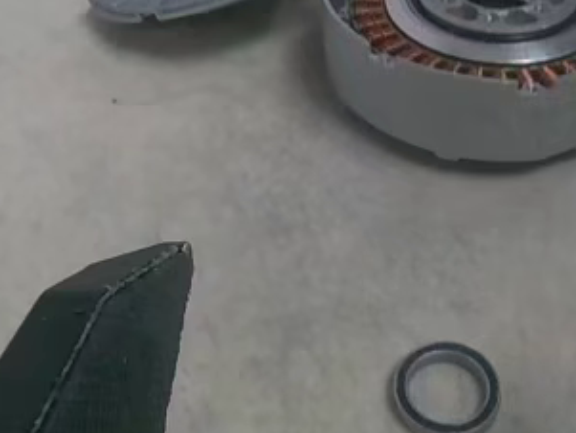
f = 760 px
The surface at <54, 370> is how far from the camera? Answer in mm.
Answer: 69 mm.
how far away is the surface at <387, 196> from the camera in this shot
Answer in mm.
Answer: 178 mm.
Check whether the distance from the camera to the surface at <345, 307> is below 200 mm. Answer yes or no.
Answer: Yes.
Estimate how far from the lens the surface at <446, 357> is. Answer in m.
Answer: 0.144 m.
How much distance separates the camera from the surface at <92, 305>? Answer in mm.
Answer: 77 mm.
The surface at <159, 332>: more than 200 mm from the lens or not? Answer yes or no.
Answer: No.
